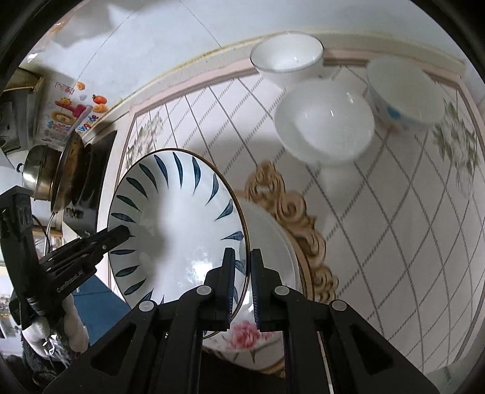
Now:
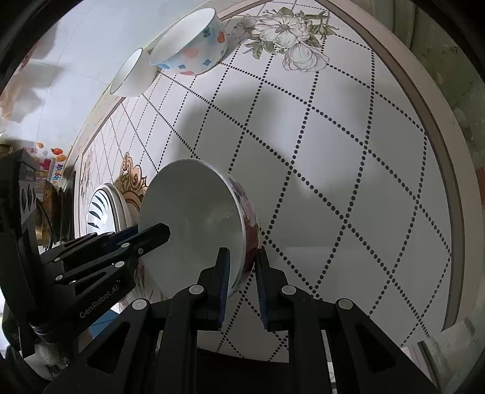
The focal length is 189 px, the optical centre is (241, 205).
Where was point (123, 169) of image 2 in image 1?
[259, 183]
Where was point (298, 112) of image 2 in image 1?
[455, 229]
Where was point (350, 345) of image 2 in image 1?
on the gripper
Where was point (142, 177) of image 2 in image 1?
[306, 214]
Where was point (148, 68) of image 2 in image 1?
[320, 69]
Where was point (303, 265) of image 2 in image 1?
[425, 322]
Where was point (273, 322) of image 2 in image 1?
on the gripper
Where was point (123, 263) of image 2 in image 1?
on the gripper
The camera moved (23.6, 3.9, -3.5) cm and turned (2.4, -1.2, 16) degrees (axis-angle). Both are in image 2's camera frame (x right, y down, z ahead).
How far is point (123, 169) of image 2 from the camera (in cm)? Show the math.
Match in image 1: (259, 183)
Lens distortion: too large to triangulate
Depth by eye ~ 28.9 cm
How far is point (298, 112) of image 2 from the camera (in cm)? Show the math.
Match in image 1: (455, 229)
Lens distortion: too large to triangulate
Depth by eye ~ 14.9 cm
